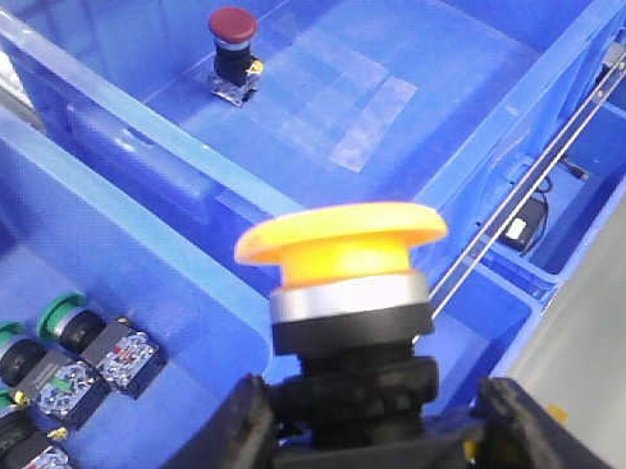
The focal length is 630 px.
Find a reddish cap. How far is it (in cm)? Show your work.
Position in the image: (233, 24)
Opposite edges: (209, 24), (256, 24)
Size in pixels = 256 - 209 = 47 px
True size ≈ 3.9 cm
Distance from the camera = focal length × true size / size in pixels = 630 × 3.9 / 47 = 52.3 cm
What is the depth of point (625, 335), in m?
1.364
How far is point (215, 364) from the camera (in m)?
0.380
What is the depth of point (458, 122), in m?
0.596
